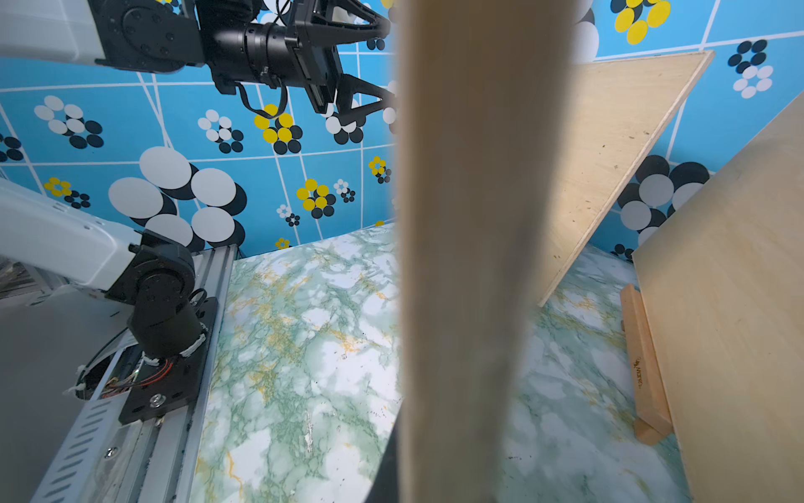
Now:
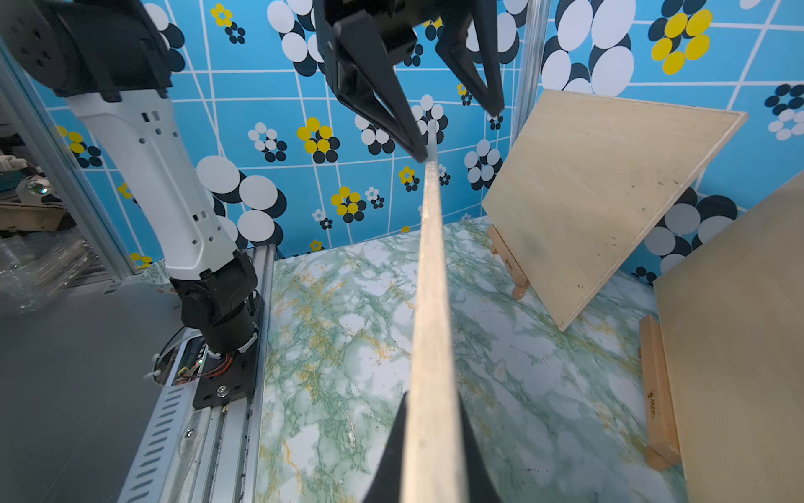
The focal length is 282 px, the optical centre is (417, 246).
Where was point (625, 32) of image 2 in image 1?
[589, 7]
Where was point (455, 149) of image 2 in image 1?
hidden
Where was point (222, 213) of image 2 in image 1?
[173, 211]
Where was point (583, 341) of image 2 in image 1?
[564, 318]
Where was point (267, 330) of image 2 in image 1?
[218, 332]
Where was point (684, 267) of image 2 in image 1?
[660, 233]
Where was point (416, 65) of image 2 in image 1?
[381, 48]
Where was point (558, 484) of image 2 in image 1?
[543, 470]
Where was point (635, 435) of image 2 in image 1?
[623, 410]
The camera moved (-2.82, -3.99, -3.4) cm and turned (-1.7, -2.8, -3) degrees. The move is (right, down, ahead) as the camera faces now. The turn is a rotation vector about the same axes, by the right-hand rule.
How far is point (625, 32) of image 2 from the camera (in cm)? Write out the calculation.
Match in image 1: (589, 7)
Lens distortion: small, but non-square pixels can throw off triangulation
Depth by eye ≈ 54.7 cm
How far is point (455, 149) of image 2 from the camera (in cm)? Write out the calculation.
Match in image 1: hidden, so can't triangulate
Depth by eye ≈ 77.7 cm
